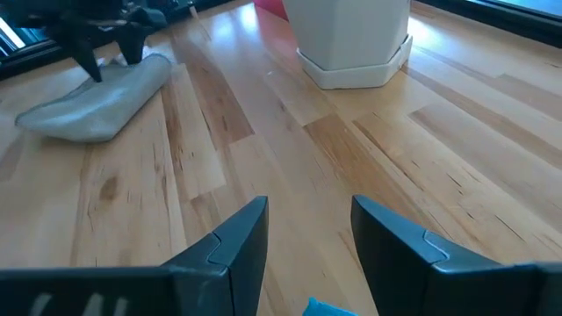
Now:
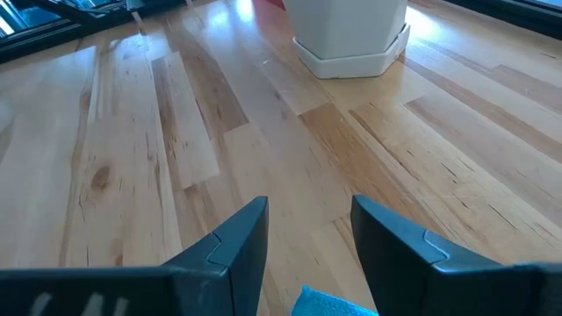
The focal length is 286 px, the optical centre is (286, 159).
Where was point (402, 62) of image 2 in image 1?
[405, 73]
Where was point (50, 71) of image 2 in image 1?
[59, 83]
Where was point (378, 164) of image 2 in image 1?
[383, 174]
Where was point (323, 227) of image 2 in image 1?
[329, 238]
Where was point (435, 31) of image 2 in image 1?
[437, 41]
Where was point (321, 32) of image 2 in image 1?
[325, 44]
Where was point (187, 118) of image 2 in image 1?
[193, 130]
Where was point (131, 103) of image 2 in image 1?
[138, 114]
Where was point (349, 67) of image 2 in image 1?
[353, 77]
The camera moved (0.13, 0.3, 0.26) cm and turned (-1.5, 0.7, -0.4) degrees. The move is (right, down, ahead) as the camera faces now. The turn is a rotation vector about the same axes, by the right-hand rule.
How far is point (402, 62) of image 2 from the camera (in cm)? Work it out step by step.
In image 1: (405, 73)
Lens distortion: small
With the camera's turn undone = (405, 73) rotated by (1.5, -0.7, 0.4) degrees = (403, 66)
Disparity in y = 66 - 62 = 4 px, too small to triangulate
Depth by eye ≈ 30.7 cm
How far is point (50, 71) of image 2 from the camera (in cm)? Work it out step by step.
In image 1: (59, 83)
Lens distortion: small
With the camera's turn undone = (59, 83) rotated by (1.5, -0.7, 0.4) degrees = (52, 72)
Disparity in x = 52 - 50 = 2 px, too small to triangulate
Depth by eye ≈ 46.6 cm
